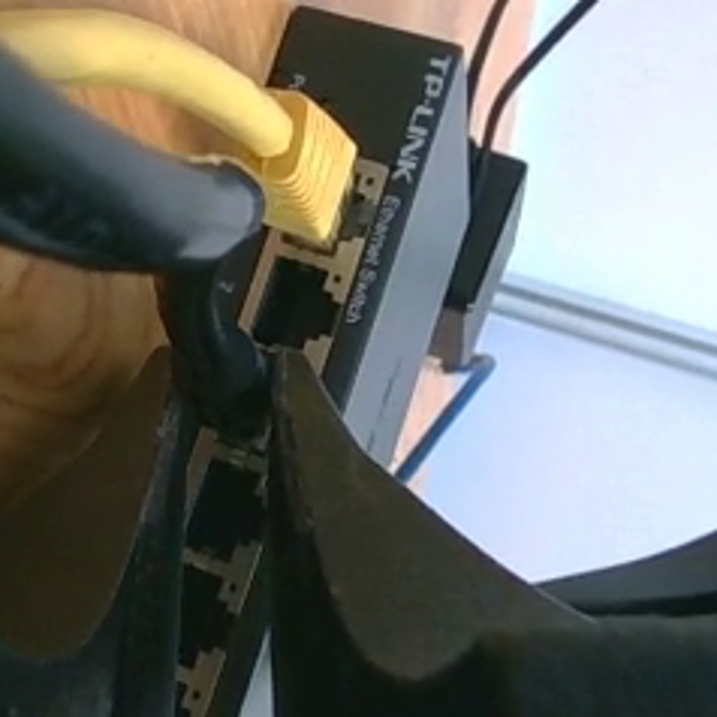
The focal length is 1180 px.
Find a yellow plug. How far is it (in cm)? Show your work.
Position in the image: (311, 176)
Opposite edges: (278, 227), (323, 108)
Size in the image = sqrt((323 - 278)^2 + (227 - 108)^2) = 127 px
Actual size: about 1.5 cm
Depth = focal length * actual size / size in the image = 1180 * 1.5 / 127 = 13.9 cm
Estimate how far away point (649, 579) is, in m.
0.219
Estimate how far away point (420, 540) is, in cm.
8.9
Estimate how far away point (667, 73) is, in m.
0.619
